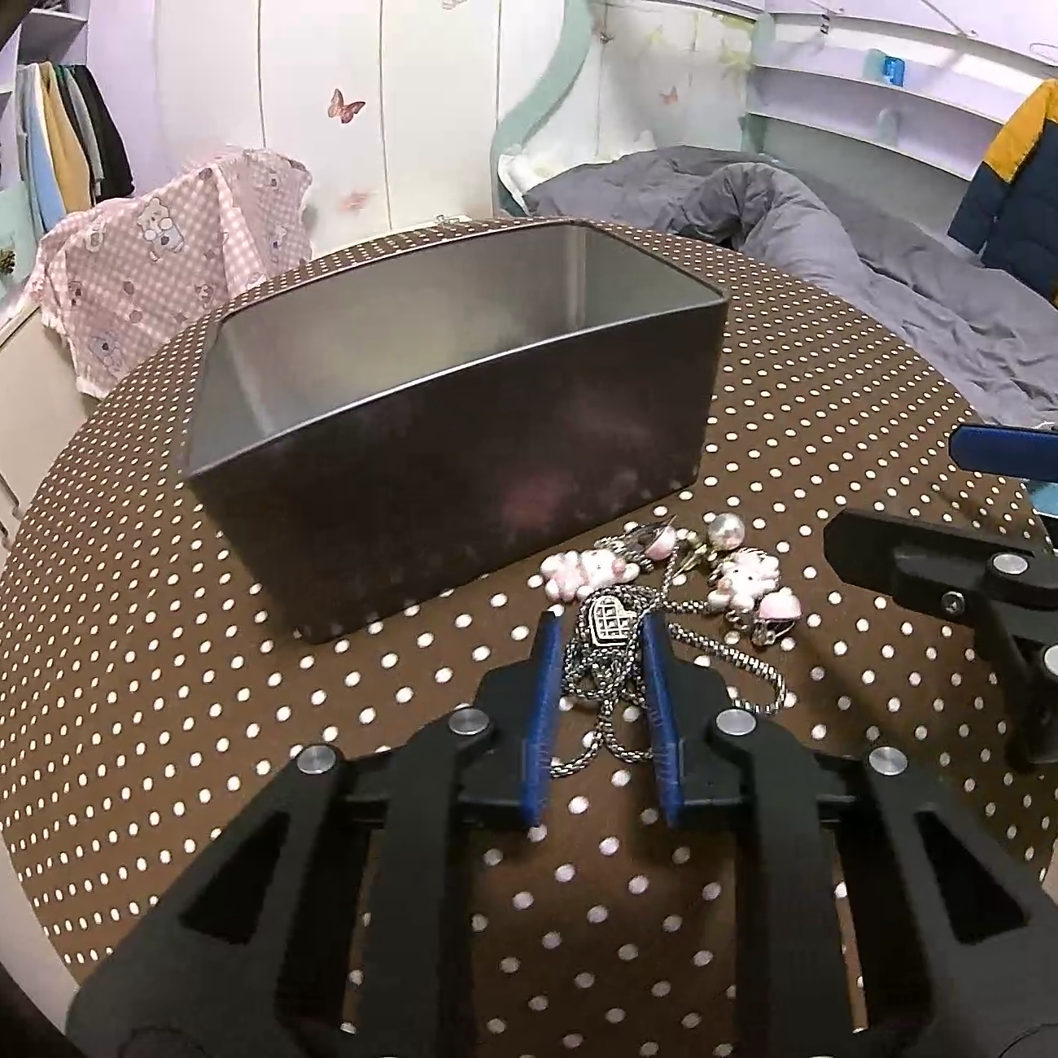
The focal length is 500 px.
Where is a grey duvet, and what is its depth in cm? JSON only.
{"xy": [800, 229], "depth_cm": 77.7}
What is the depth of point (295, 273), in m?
0.33
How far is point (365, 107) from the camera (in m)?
1.07
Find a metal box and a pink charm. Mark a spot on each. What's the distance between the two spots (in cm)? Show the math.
Metal box: at (416, 420), depth ≈ 9.8 cm
Pink charm: at (574, 574), depth ≈ 13.9 cm
Gap in the image plane ≈ 4.8 cm
Depth gap = 13.9 - 9.8 = 4.1 cm
Distance = √(gap in the image plane² + depth gap²) = √(4.8² + 4.1²) = 6.3 cm
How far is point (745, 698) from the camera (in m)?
0.12
